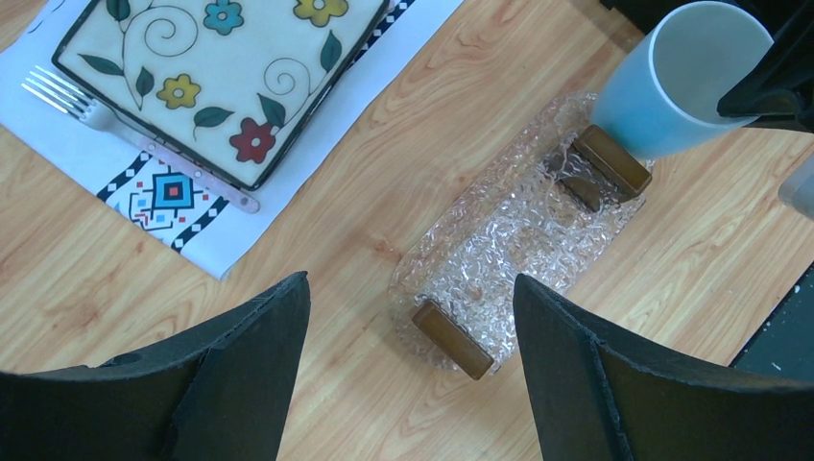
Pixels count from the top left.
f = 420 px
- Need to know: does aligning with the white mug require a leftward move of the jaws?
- Nope.
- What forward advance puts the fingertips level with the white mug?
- Around 0.189m.
